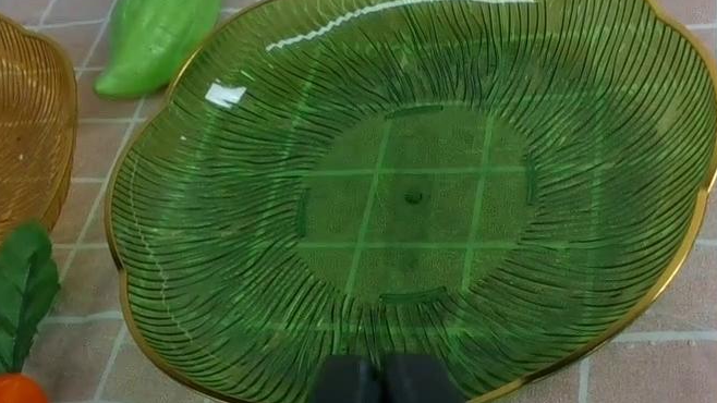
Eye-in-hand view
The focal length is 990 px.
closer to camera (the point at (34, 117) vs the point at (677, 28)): the point at (677, 28)
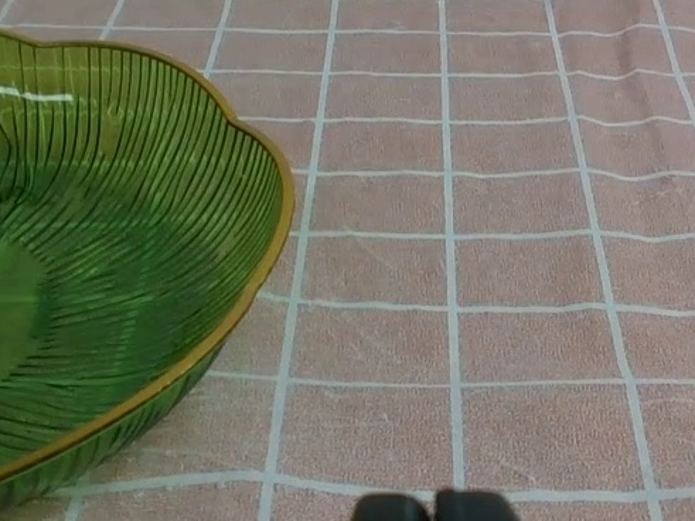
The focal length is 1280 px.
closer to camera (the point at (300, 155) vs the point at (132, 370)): the point at (132, 370)
